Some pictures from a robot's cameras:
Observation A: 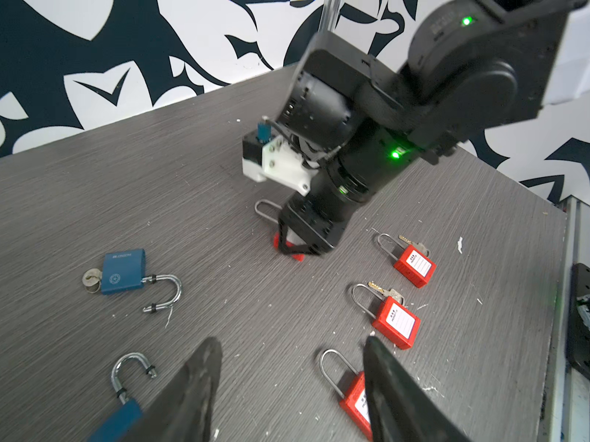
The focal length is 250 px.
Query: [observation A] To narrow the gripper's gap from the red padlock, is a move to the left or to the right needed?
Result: Right
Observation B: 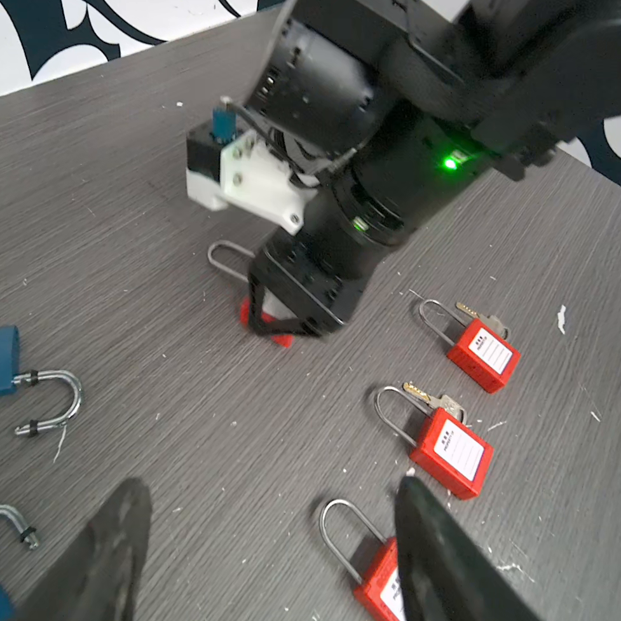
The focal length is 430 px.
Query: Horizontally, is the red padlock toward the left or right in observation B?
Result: Right
